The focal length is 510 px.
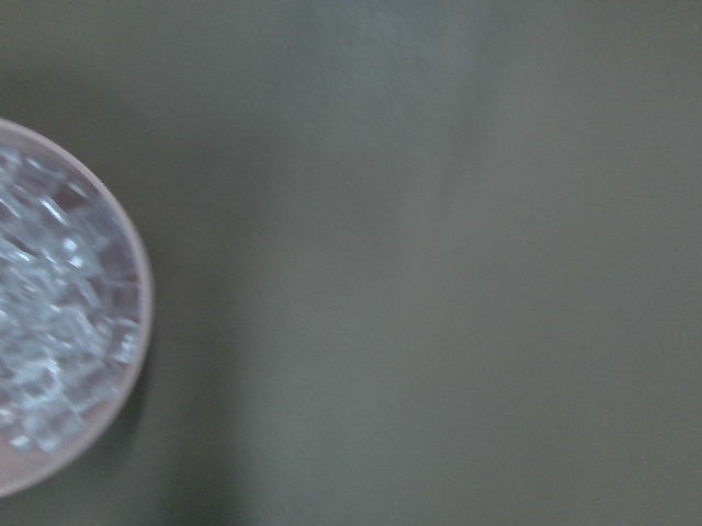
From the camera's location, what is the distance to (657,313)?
0.391 meters

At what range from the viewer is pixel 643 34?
38.0 cm

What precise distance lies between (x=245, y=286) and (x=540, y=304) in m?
0.218

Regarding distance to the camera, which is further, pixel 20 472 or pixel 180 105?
pixel 180 105

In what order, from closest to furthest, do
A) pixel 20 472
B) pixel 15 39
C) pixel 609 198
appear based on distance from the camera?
pixel 20 472 < pixel 15 39 < pixel 609 198

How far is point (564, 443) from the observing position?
0.389m

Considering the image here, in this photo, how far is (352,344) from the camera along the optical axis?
0.367 meters

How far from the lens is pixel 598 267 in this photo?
384 mm

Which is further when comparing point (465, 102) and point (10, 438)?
point (465, 102)

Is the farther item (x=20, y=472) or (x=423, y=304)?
(x=423, y=304)

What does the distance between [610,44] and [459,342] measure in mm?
250

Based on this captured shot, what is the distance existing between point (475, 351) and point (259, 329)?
16.0 centimetres

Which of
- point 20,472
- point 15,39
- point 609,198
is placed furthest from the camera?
point 609,198

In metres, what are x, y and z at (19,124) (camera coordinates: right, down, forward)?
(-0.222, -0.091, 0.336)

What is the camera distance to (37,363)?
28.7cm

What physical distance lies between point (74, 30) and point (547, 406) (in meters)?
0.430

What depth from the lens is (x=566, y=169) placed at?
1.240 ft

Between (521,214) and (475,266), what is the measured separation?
0.171 feet

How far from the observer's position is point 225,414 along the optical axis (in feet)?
1.180

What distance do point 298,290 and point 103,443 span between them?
0.172 metres

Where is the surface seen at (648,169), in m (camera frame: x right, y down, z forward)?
(0.225, -0.070, 0.385)

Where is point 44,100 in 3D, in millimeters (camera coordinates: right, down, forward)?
(-206, -108, 338)

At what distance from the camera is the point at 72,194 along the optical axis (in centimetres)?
28.1
